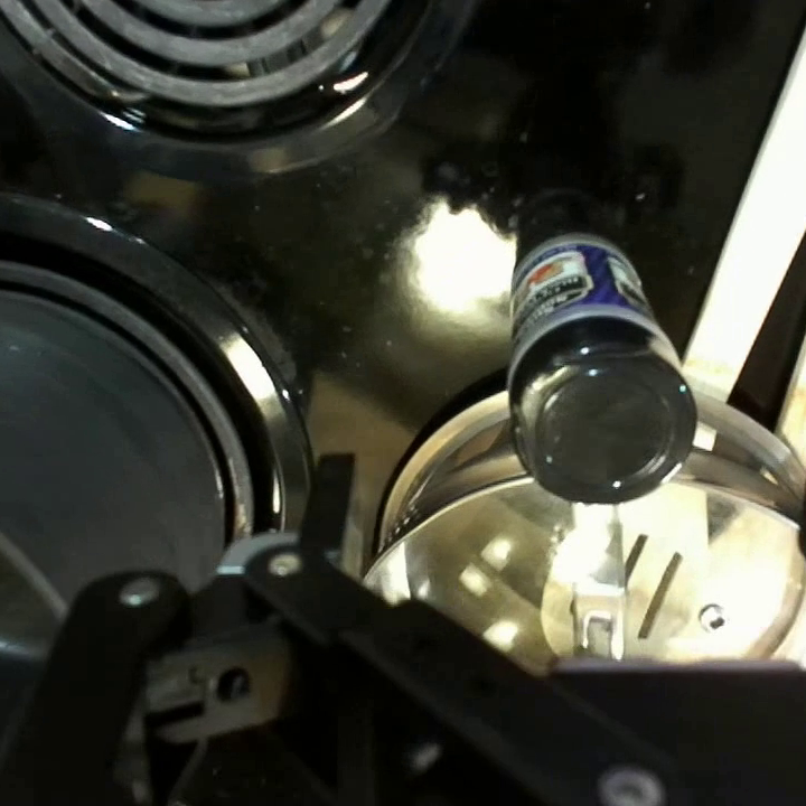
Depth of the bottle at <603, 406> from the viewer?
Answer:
19.1 cm
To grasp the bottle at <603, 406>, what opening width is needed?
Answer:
3.9 cm
